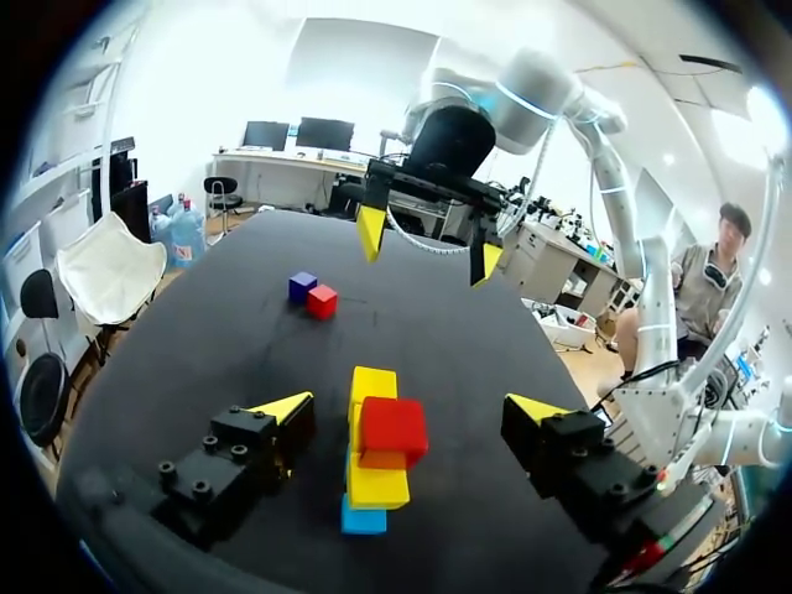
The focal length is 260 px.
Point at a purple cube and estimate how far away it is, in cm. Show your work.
Pixel: (303, 286)
Endpoints: (303, 272), (303, 306)
Size in pixels = 306 − 272 = 34 px
Real size ≈ 4.8 cm
Depth = focal length × real size / size in pixels = 260 × 4.8 / 34 = 36.7 cm
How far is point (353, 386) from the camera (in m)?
0.165
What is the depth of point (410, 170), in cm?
22.4
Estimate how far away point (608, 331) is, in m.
2.481
